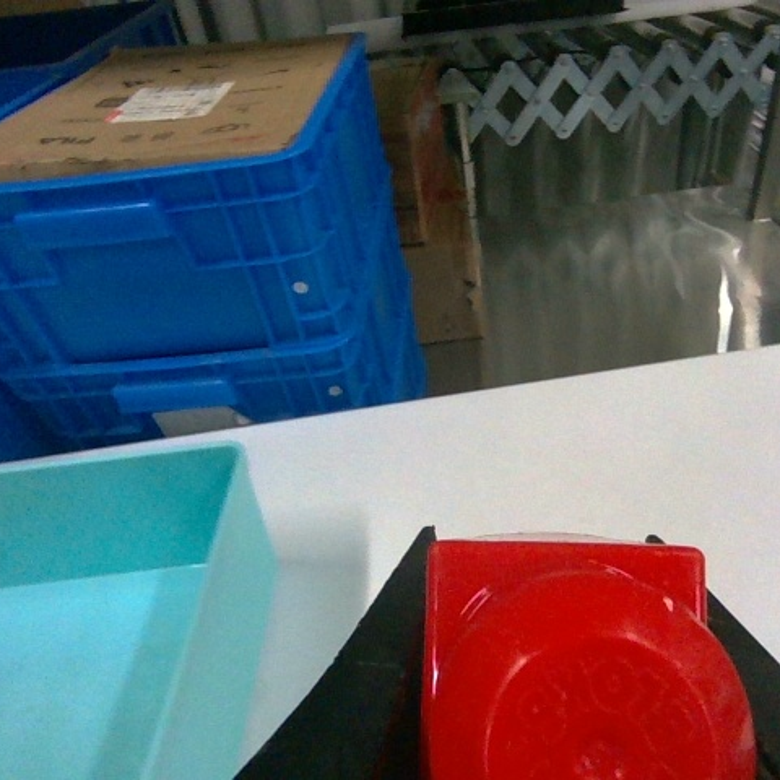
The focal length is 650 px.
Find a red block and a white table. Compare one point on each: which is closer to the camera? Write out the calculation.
Red block: at (574, 667), depth ≈ 6.1 cm
White table: at (761, 472), depth ≈ 46.4 cm
Depths: 6.1 < 46.4
Closer to the camera: red block
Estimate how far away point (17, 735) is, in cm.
36.0
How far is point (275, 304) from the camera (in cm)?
52.8
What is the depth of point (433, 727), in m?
0.064
